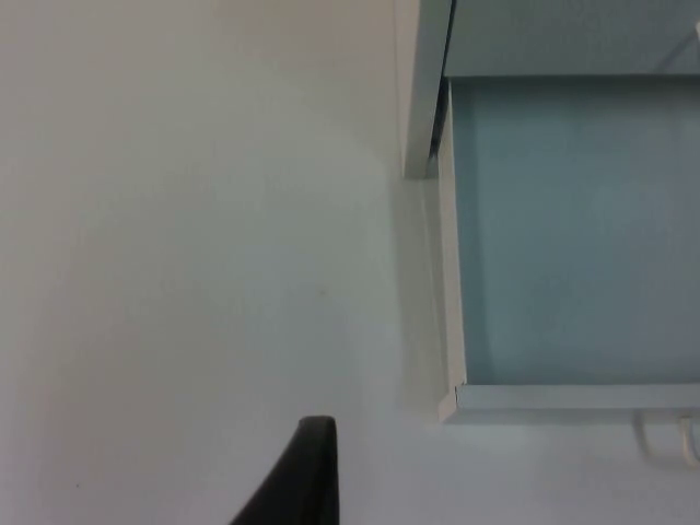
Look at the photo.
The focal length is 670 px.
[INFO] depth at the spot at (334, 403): 39.5 cm
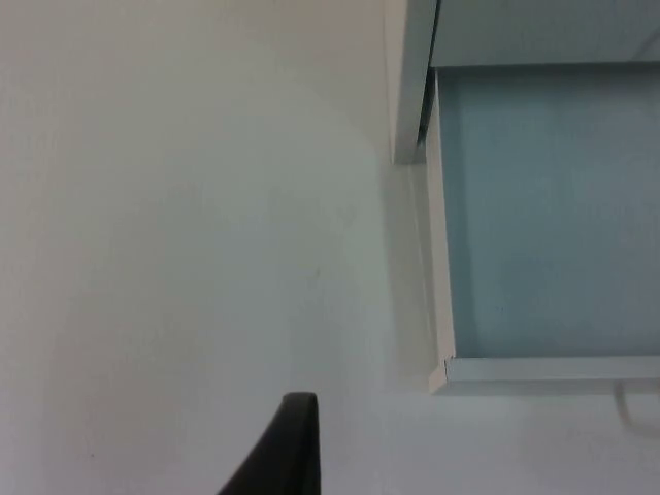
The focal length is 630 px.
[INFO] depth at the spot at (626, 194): 43.8 cm
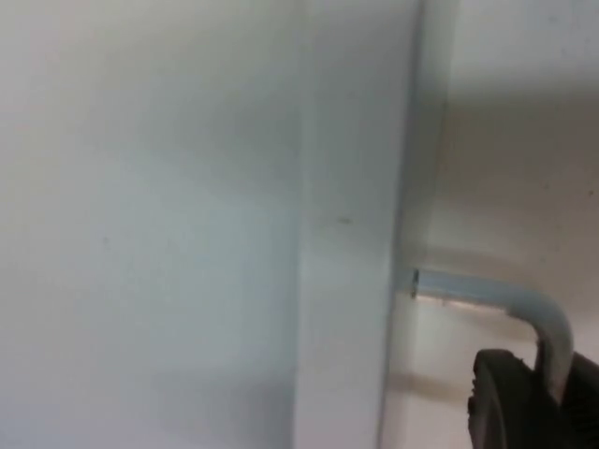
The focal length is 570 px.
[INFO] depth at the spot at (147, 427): 19.3 cm
